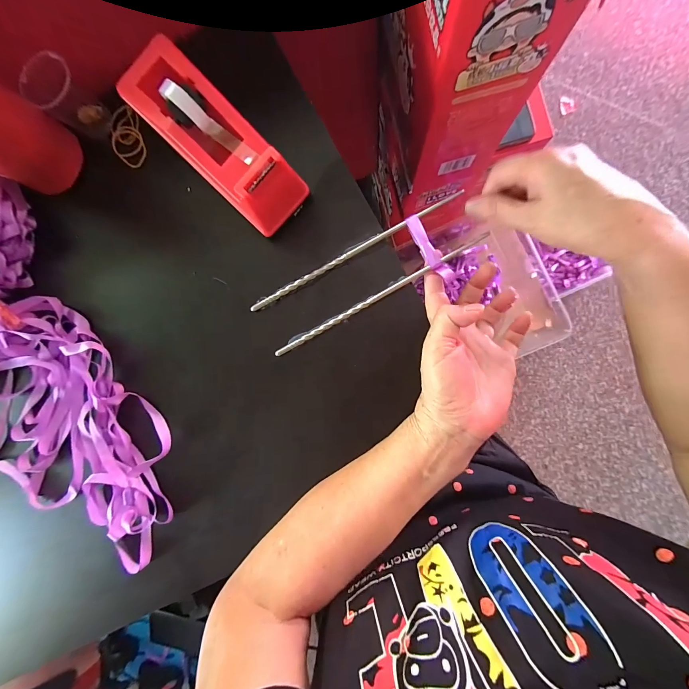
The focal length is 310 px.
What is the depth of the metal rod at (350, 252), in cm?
28.6
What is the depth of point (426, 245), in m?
0.275
